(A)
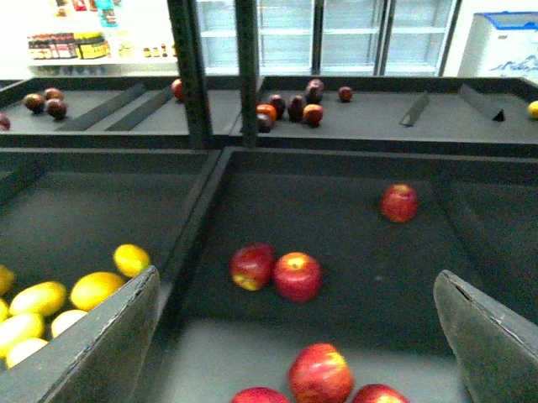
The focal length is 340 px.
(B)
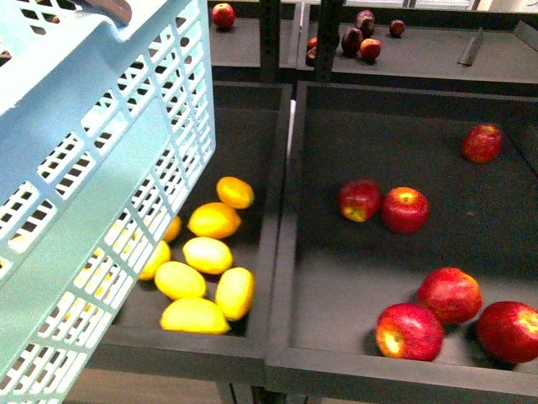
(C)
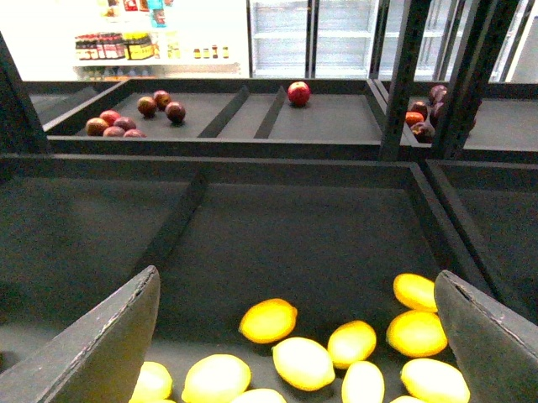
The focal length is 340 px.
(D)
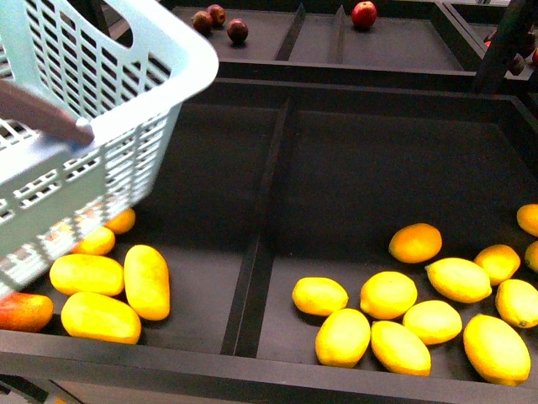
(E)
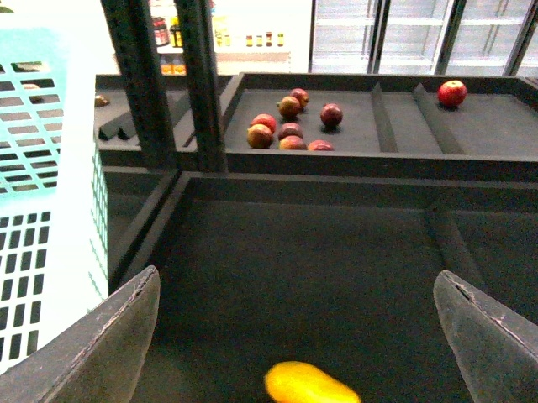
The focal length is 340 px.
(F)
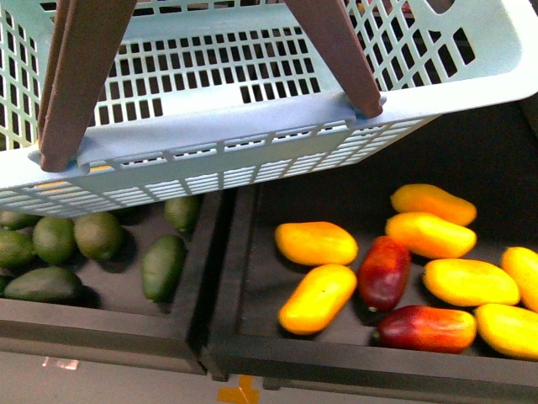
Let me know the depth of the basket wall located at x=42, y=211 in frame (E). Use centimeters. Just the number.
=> 39.0
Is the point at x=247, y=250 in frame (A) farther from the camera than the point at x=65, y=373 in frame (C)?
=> Yes.
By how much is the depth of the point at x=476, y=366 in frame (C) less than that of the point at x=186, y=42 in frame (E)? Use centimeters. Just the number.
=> 54.5
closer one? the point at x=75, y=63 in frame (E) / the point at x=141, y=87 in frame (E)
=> point at x=75, y=63 in frame (E)
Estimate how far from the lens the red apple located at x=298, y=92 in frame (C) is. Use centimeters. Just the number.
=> 146.7
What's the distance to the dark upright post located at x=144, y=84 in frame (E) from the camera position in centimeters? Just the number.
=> 64.0
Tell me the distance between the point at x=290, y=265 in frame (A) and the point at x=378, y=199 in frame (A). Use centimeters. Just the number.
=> 39.3
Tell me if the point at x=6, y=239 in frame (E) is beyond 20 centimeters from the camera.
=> Yes.
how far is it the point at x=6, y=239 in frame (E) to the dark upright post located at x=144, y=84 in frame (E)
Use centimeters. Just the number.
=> 39.2
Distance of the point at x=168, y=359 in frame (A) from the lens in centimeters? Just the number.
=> 51.3
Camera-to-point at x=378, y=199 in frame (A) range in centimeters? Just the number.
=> 87.0
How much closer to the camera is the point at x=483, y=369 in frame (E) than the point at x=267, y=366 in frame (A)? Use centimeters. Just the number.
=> 42.1
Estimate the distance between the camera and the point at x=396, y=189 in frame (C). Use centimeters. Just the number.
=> 89.5
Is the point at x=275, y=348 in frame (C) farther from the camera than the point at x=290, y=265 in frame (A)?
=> No.
